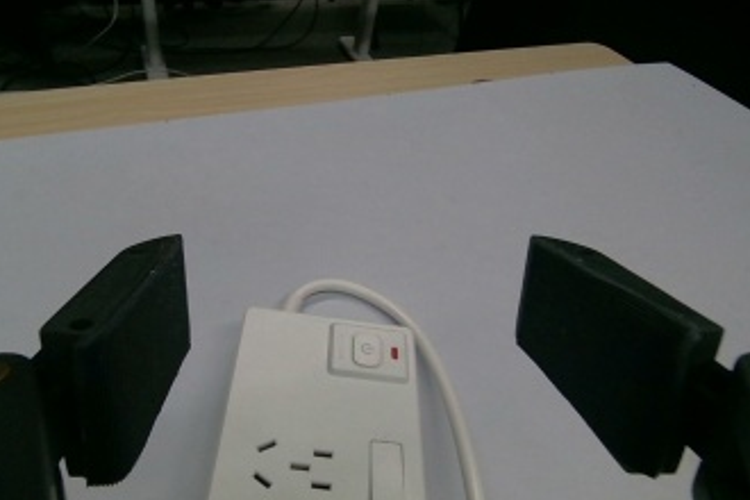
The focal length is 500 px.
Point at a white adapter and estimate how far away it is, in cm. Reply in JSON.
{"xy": [317, 473], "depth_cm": 19.8}
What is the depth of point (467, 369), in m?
0.272
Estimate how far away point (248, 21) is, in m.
2.023
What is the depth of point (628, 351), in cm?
8.0
